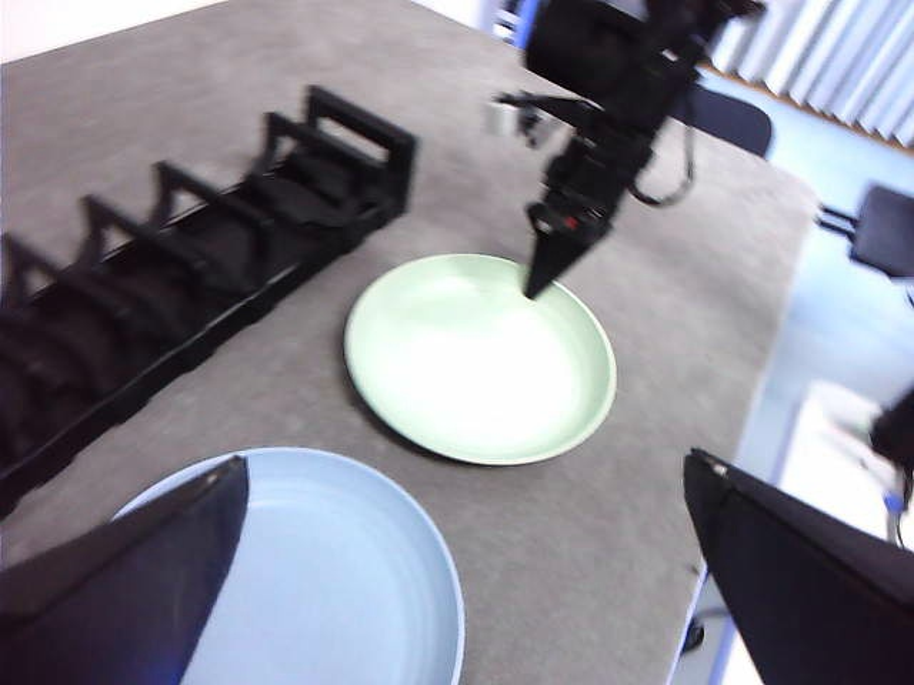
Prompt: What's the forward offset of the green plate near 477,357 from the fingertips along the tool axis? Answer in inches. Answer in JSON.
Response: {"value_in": 14.1}

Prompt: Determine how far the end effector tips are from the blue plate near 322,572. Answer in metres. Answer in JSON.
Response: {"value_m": 0.269}

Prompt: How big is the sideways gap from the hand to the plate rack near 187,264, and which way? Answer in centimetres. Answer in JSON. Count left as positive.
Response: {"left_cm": 17.8}

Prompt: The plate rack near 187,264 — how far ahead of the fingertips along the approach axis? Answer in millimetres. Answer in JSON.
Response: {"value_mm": 290}

